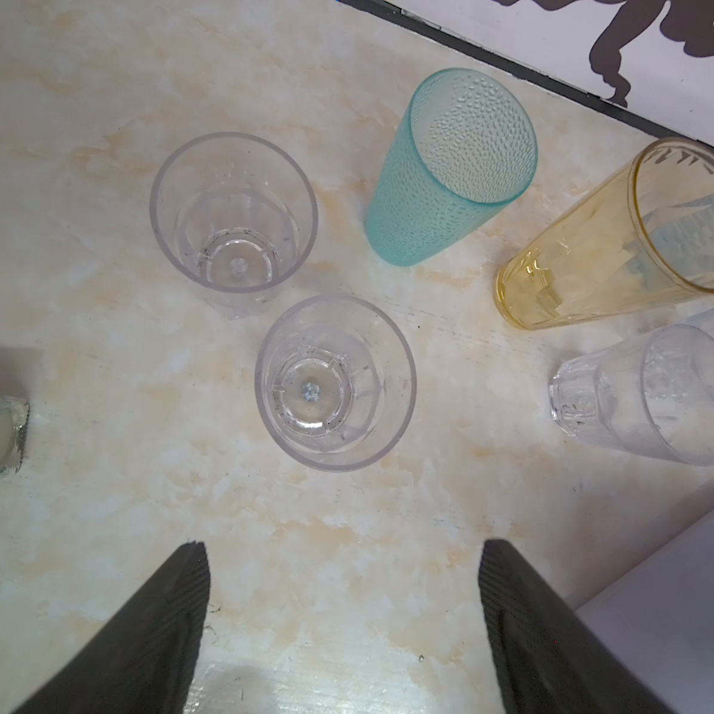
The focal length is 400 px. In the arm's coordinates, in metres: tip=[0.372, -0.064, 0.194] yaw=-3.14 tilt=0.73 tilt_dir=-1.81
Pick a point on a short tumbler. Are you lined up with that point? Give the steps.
Short tumbler: at (447, 191)
Where the gripper would land if lowered straight down: (279, 489)
Offset right in the picture ≈ 0.073 m
Offset up in the picture ≈ 0.147 m
Picture right, in the arm's axes = (cos(yaw), sin(yaw)) = (cos(-3.14), sin(-3.14)) = (-1.000, -0.002)
Picture up, in the arm's axes = (-sin(yaw), cos(yaw)) = (0.002, -1.000)
Move = offset right × picture right + offset up × picture up = 0.073 × (-1.000, -0.002) + 0.147 × (0.002, -1.000) = (-0.073, -0.147) m
New position = tip + move = (0.372, -0.064) + (-0.073, -0.147) = (0.299, -0.211) m
Length of the move = √((-0.073)² + (-0.147)²) = 0.164 m
Lined up (within 0.02 m)? 0.164 ≥ 0.02, so no
